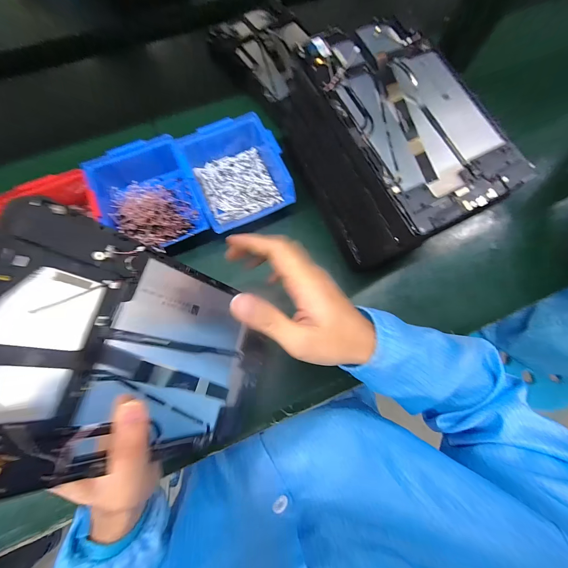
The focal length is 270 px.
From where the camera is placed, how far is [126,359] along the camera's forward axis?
18.9cm

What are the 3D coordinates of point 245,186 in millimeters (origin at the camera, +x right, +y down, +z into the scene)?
(-59, -152, 414)

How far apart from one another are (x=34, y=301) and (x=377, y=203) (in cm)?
28.2

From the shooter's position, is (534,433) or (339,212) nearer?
(534,433)

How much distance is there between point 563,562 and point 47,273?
1.177 feet

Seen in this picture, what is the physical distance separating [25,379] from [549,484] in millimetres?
375

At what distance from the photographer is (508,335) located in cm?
58.1

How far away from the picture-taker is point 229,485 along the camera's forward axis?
350mm

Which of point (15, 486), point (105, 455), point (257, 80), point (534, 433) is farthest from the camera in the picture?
point (257, 80)

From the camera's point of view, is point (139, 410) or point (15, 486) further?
point (139, 410)

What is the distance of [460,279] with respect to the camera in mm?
403

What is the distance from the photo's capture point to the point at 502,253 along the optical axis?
1.334 feet

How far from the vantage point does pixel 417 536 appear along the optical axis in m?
0.23

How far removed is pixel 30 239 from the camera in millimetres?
138

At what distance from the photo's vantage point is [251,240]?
0.782ft

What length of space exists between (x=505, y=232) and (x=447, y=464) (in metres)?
0.35

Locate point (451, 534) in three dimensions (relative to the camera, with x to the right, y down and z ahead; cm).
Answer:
(13.3, 20.0, 21.3)

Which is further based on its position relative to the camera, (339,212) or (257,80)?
(257,80)

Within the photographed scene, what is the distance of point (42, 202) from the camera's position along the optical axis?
0.14 metres

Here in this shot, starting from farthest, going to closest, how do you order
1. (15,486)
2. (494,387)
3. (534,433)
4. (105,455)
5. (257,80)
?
(257,80) > (494,387) > (534,433) > (105,455) > (15,486)

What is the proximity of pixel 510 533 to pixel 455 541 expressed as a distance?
0.127 feet

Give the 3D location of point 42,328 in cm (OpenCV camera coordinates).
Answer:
(-13.4, 2.5, 14.8)

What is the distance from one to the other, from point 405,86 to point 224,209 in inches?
10.59
